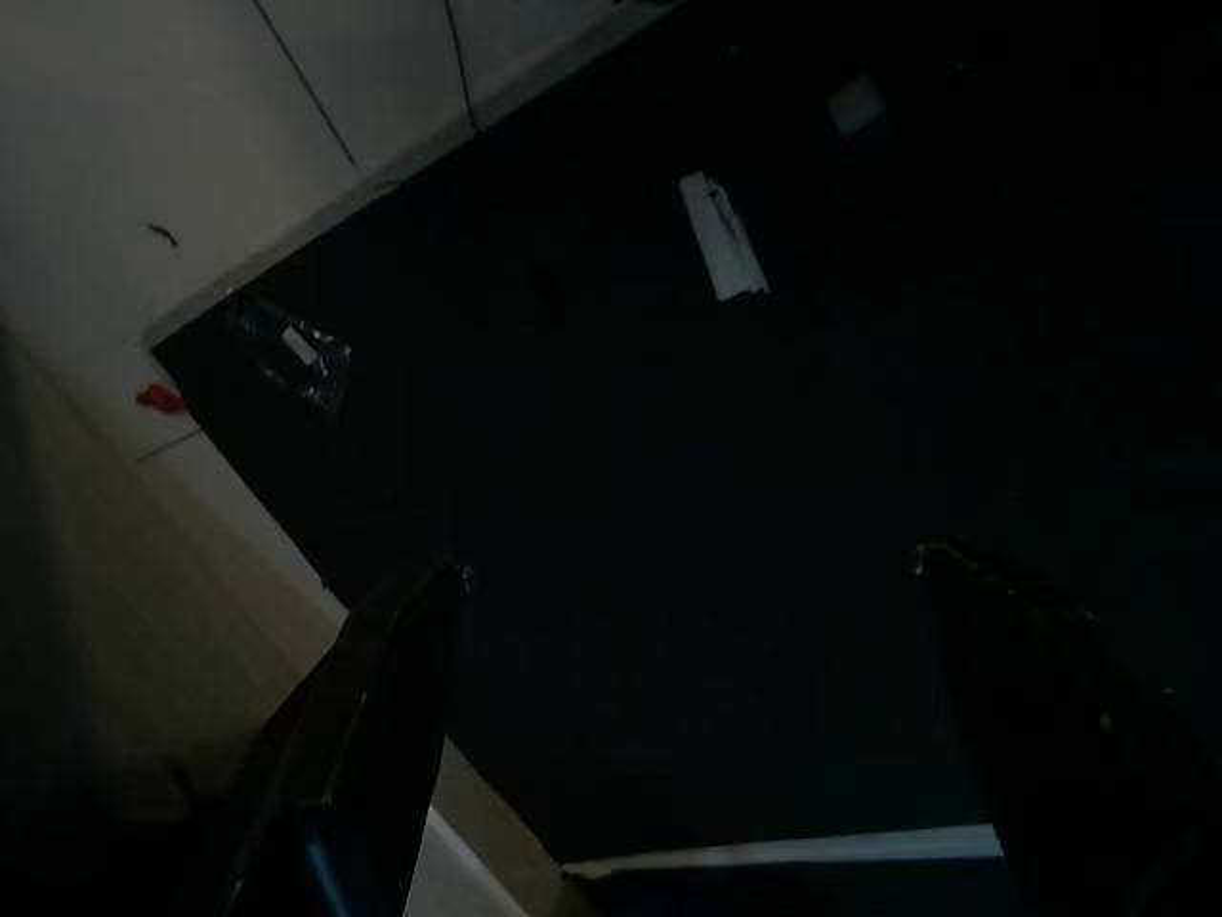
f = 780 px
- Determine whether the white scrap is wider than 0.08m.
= no
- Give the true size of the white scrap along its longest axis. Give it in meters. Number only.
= 0.094
